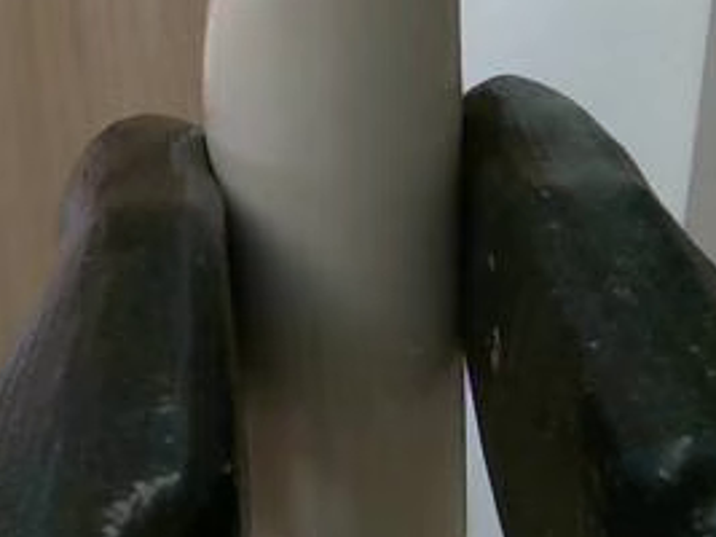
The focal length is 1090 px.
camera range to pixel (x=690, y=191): 27 inches
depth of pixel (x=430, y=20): 3 inches
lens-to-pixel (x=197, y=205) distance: 3 inches
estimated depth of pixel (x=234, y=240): 3 inches
